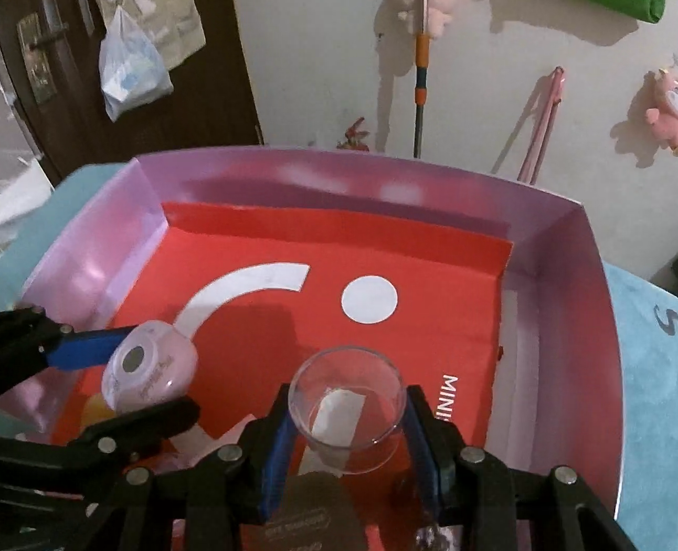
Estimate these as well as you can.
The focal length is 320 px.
straight-line distance point (364, 282) to point (126, 193) (mm): 198
depth reading for point (152, 146) (mm): 807
range to point (364, 282) (mm): 190
farther item, point (544, 441) vs point (173, 218): point (173, 218)
point (213, 445) camera distance (mm): 137
lens-to-point (126, 193) distance (mm): 208
camera depth of point (108, 456) (mm): 74
3D dist point (213, 445) to point (152, 146) (mm): 970
